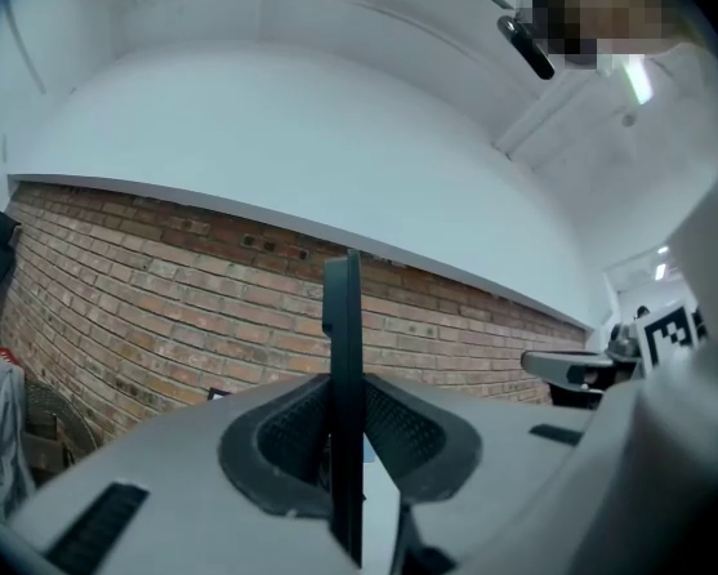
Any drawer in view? No
camera to the spot at (486, 330) distance pls
I need it in centimeters. Digits only. 84.2
Find a thin dark slab. Give the pixel, then the depth in centimeters. (343, 371), 10.4cm
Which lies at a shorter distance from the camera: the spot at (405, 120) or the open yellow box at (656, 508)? Not in view
What depth would a depth sensor at the camera report for the spot at (186, 168) (centimeters)? Digits only. 42.2
